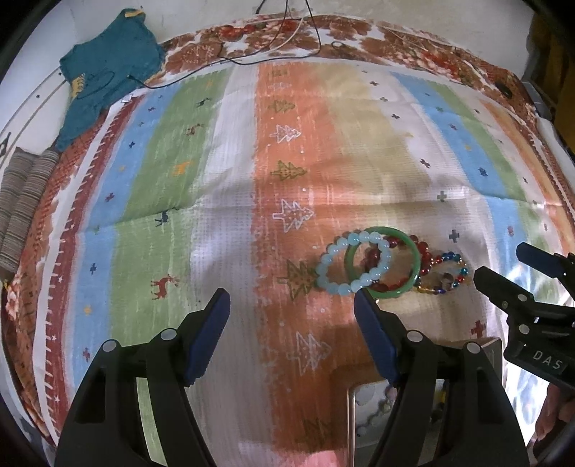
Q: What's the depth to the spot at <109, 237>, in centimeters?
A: 21.7 centimeters
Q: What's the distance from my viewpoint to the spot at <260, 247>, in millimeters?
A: 212 millimeters
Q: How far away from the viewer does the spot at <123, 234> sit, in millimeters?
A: 218 millimeters
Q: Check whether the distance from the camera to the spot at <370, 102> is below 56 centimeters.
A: yes
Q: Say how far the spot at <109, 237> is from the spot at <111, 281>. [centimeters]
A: 6.2 centimeters
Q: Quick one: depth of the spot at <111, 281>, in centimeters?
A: 19.4 centimeters
